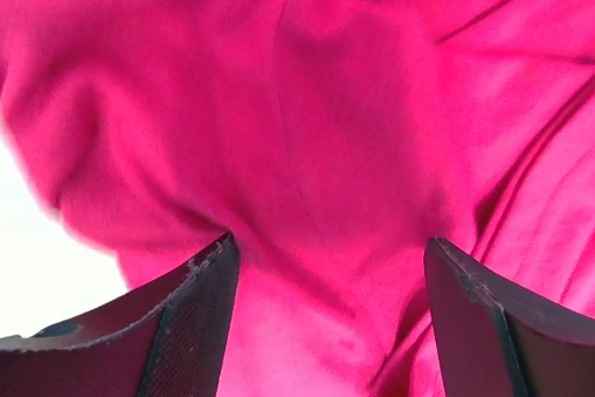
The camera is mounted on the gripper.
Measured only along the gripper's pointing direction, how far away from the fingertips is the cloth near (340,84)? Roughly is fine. approximately 1 inch
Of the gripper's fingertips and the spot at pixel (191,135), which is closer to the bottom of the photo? the gripper's fingertips
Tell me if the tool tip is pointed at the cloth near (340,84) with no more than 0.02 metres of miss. no
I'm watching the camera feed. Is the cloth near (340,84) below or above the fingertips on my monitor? above
